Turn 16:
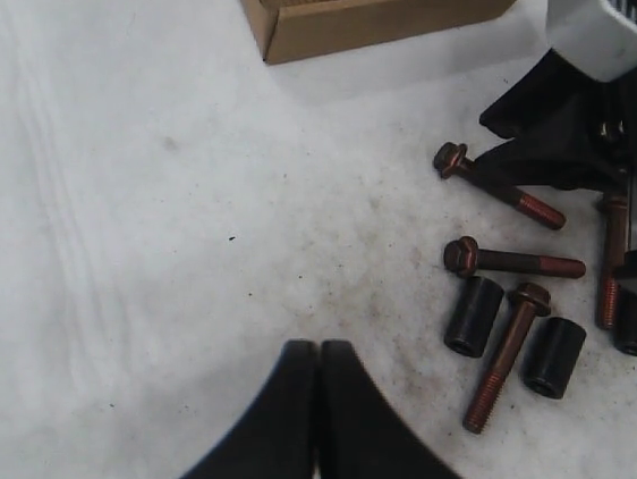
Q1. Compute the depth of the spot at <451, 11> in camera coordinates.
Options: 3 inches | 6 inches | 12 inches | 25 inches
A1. 12 inches

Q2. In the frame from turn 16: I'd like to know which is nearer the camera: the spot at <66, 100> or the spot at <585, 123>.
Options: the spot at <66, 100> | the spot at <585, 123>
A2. the spot at <585, 123>

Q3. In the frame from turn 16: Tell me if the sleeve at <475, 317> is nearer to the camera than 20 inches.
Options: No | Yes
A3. Yes

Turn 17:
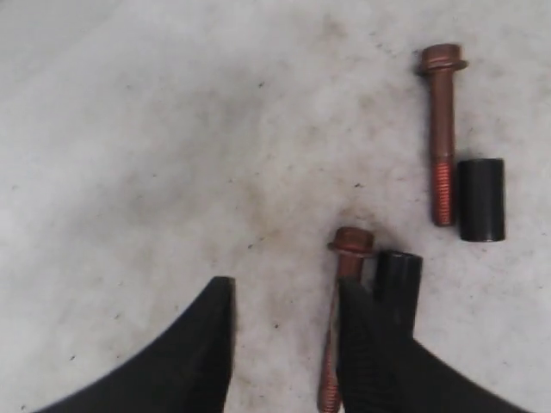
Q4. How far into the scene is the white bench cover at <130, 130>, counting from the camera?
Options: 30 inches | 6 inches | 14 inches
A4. 6 inches

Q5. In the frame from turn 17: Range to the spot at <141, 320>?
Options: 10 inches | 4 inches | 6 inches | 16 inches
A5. 6 inches

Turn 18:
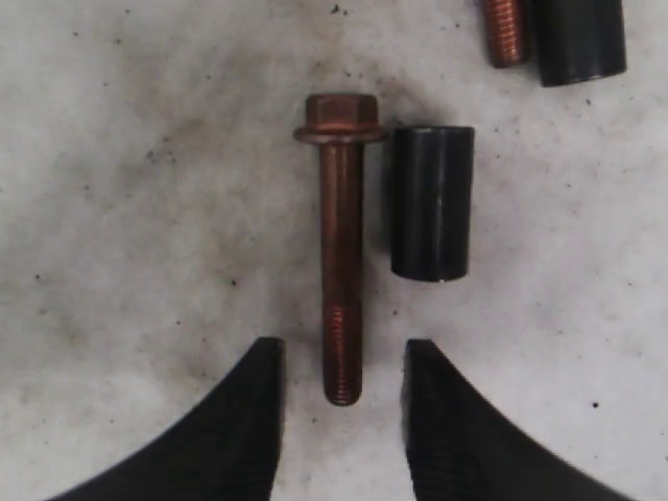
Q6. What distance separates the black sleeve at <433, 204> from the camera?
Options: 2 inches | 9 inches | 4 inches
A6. 4 inches

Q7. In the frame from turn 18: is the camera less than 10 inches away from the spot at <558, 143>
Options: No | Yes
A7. Yes

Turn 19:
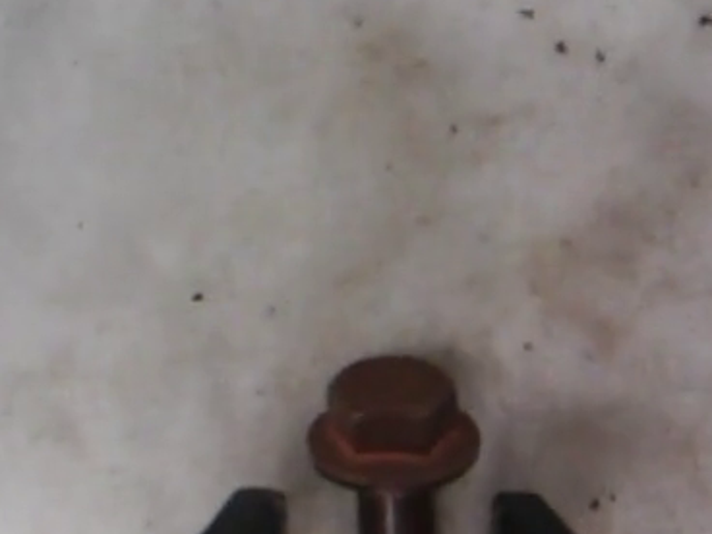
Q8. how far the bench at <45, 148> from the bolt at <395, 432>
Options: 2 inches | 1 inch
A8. 2 inches

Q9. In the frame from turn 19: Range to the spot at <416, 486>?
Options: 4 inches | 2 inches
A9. 4 inches

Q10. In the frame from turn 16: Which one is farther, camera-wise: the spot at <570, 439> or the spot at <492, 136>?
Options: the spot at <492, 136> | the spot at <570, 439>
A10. the spot at <492, 136>

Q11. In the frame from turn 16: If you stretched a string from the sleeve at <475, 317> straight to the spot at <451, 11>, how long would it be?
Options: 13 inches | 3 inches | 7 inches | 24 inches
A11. 7 inches

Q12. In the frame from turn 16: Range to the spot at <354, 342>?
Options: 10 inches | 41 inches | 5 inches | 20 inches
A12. 10 inches

